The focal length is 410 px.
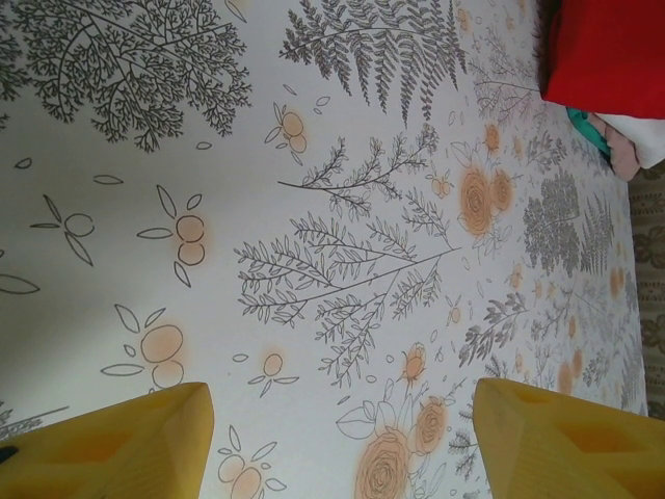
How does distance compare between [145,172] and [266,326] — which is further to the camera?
[266,326]

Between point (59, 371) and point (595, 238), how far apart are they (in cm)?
52.0

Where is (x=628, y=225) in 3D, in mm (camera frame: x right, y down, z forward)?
(425, -37, 583)

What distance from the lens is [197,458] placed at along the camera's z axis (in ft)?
0.279

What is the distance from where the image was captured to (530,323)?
32.1 centimetres

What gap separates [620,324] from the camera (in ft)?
1.730

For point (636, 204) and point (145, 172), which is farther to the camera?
point (636, 204)

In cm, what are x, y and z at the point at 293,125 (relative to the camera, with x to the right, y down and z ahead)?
(-1.7, -5.0, 16.3)

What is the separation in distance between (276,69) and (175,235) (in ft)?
0.258

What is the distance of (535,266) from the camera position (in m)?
0.333

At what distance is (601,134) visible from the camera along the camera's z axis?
439 millimetres

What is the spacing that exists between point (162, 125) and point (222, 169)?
2.4 cm

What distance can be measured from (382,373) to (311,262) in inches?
2.72

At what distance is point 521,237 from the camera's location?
1.036ft

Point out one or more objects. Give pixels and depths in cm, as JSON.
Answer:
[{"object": "red t-shirt", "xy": [608, 53], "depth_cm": 33.6}, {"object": "folded t-shirts", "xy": [636, 140], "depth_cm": 44.0}]

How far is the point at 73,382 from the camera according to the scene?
0.107 m

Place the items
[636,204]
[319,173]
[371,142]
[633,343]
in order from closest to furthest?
[319,173] → [371,142] → [633,343] → [636,204]

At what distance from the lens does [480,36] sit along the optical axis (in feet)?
0.932
